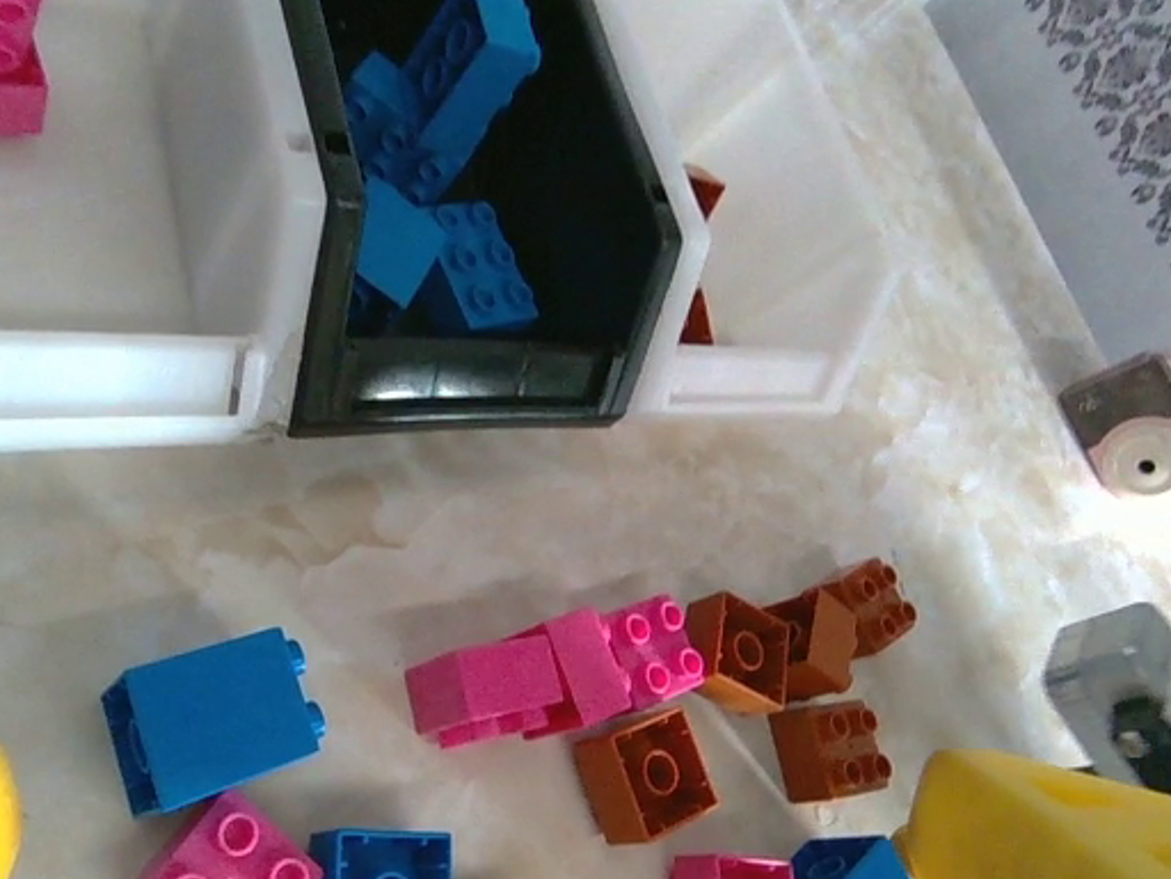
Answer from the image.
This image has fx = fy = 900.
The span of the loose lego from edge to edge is 3.0 centimetres.
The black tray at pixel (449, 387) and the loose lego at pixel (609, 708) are 10.3 centimetres apart.
